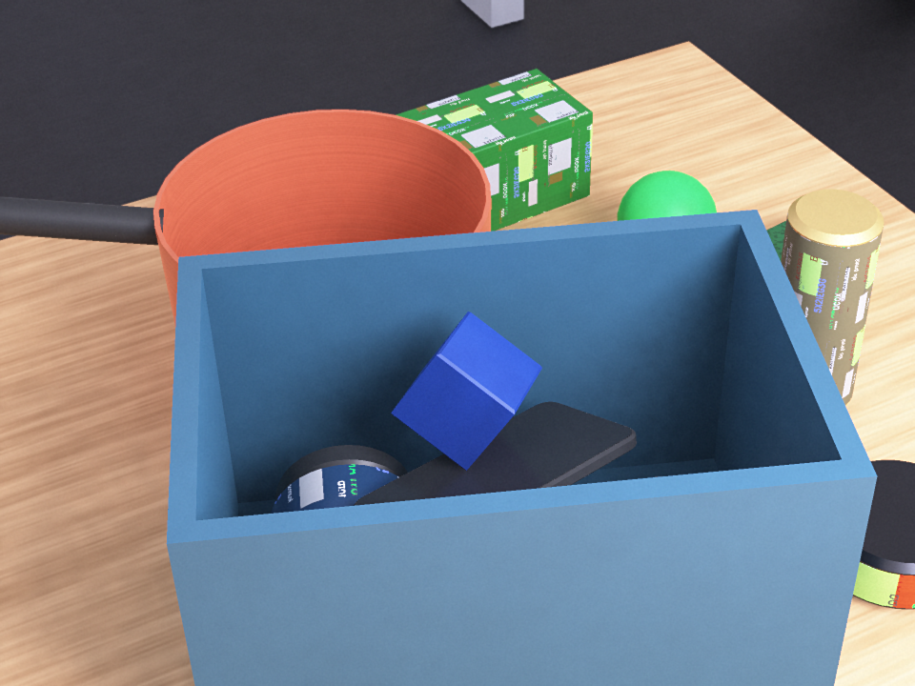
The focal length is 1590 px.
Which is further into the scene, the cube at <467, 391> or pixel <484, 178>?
Pixel <484, 178>
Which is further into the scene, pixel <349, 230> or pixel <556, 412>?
Pixel <349, 230>
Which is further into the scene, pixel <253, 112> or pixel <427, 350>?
Pixel <253, 112>
